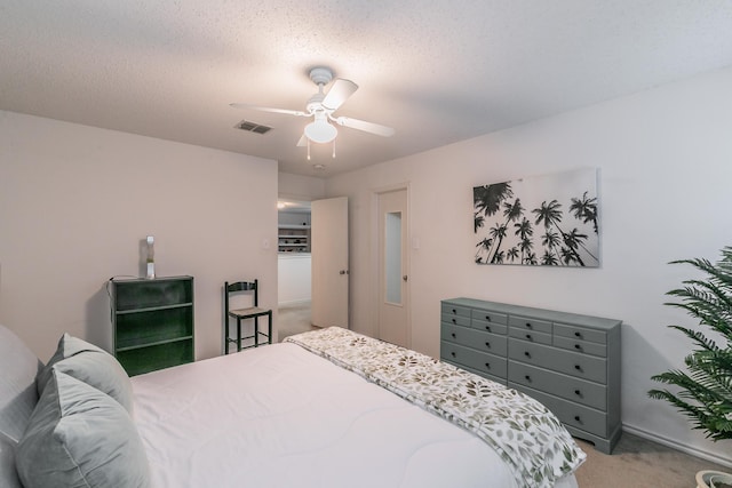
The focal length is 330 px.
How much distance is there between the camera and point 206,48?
5.77 feet

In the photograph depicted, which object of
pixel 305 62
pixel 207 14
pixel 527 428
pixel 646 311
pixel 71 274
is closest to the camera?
pixel 527 428

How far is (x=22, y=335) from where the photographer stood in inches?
104

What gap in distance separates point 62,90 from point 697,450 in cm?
480

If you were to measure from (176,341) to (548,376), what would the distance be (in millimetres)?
3216

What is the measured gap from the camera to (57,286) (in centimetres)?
276

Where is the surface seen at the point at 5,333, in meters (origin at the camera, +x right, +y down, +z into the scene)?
(-1.59, 0.39, 1.44)

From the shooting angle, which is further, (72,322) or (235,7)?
(72,322)

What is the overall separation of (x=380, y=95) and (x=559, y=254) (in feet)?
6.14

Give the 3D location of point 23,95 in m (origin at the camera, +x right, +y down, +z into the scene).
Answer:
(-2.42, -1.05, 2.31)

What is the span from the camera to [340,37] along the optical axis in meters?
1.66

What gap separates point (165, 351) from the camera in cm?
312

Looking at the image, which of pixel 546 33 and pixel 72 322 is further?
pixel 72 322

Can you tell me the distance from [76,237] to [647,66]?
442cm

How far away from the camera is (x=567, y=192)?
2.58 m

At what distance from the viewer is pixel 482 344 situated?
279 cm

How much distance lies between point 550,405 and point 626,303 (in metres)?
0.91

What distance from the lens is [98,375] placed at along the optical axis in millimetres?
1218

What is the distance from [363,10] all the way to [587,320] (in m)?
2.43

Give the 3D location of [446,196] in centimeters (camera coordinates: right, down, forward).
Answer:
(86, -51, 349)

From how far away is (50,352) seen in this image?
2752 millimetres

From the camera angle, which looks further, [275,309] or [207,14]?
[275,309]

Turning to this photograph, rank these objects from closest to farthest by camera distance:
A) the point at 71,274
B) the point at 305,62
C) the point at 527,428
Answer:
the point at 527,428, the point at 305,62, the point at 71,274
